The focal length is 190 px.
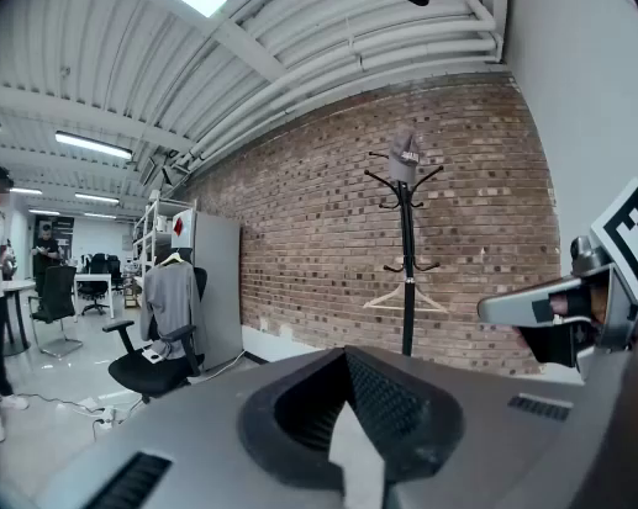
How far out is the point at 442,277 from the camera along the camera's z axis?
38.96 inches

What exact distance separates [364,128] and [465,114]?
30.67 inches

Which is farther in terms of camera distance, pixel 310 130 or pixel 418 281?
pixel 310 130

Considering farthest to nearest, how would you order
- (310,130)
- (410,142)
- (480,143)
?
(310,130) > (480,143) > (410,142)

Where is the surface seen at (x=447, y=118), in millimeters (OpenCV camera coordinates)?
(875, -979, 948)

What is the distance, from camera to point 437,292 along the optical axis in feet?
3.290

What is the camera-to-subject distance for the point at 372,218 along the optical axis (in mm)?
1252

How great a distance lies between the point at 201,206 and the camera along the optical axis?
269.4 cm

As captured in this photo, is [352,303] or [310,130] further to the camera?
[310,130]

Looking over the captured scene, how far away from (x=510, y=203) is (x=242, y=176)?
2.561 metres

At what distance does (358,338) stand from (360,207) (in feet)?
3.182

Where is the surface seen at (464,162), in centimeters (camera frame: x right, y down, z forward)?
(92.3, -61.2, 90.8)

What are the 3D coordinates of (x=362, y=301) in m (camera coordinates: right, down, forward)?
(0.304, 0.338, 1.280)

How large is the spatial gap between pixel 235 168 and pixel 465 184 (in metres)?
2.493

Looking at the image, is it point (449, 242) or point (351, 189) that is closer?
point (449, 242)

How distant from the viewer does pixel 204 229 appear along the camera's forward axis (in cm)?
162.7

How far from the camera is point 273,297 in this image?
1.763 m

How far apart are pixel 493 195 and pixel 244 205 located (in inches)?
89.43

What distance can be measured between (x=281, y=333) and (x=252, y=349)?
493 millimetres

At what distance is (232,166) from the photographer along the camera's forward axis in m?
2.266

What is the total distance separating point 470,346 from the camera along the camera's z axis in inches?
33.84

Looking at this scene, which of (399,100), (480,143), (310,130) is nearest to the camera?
(480,143)

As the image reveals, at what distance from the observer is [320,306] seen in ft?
4.824
